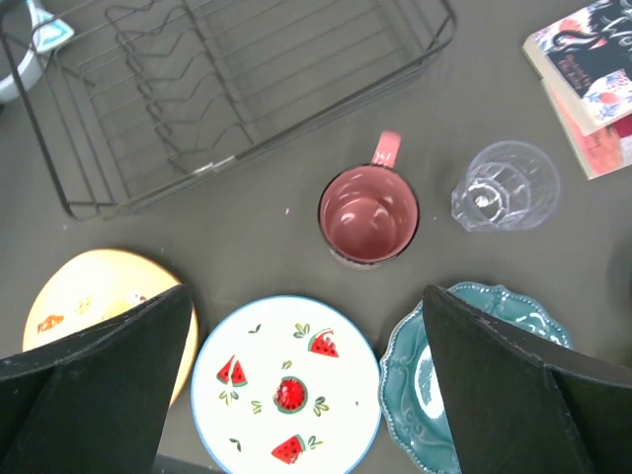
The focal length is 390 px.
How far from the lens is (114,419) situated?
0.299 ft

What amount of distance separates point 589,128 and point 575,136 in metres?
0.016

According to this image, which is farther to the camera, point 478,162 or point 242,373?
point 242,373

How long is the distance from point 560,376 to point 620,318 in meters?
0.449

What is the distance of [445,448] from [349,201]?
278 millimetres

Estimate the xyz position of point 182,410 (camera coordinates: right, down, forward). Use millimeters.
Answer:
(-152, 193, 436)

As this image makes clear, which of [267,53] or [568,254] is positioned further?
[267,53]

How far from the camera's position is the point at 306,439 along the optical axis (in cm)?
41.4

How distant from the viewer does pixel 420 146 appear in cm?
44.9

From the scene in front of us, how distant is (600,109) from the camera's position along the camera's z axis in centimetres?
40.3

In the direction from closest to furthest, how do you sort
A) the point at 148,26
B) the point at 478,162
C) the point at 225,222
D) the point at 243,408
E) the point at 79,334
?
the point at 79,334 < the point at 478,162 < the point at 243,408 < the point at 225,222 < the point at 148,26

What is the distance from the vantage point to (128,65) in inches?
19.12

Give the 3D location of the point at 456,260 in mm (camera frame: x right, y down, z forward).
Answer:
(157, 22, 432)

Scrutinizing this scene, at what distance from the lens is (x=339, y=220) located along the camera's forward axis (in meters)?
0.430

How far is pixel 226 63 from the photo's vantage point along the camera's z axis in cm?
47.9

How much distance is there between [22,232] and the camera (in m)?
0.474

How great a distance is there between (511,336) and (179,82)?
496 millimetres
